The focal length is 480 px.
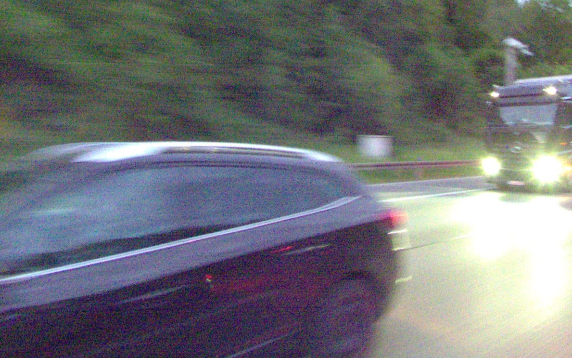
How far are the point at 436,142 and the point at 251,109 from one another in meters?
13.5

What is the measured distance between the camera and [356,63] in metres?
30.7

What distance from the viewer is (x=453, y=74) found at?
4318 cm

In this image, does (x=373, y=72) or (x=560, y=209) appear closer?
(x=560, y=209)

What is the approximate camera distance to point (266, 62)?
94.2 feet

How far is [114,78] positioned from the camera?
2174 centimetres

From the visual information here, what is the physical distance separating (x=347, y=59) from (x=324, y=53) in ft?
22.5

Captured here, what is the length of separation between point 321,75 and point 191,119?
1093cm

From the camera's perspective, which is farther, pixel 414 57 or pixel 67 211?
pixel 414 57

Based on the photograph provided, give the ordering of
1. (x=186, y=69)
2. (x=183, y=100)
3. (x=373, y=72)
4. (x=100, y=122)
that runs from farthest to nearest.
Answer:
(x=373, y=72)
(x=186, y=69)
(x=183, y=100)
(x=100, y=122)

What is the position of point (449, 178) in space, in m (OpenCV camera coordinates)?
(7.27, -0.03, 21.26)

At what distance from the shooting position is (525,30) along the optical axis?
62539 mm

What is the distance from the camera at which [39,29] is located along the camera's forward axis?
2201 centimetres

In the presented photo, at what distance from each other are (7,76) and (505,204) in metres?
20.0

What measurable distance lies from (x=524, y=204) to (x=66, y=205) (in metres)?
11.6

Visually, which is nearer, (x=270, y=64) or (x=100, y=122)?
(x=100, y=122)

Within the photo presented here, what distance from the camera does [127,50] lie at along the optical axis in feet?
70.1

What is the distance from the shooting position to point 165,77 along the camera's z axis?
21.2 metres

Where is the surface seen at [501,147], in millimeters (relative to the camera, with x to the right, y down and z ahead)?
(7464, -1065, 16438)

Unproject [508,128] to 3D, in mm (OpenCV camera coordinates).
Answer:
(7606, -1672, 16175)

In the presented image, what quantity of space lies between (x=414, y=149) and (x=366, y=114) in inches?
162

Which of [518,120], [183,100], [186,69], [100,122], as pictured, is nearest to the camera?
[518,120]

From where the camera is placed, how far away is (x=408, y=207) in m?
11.3
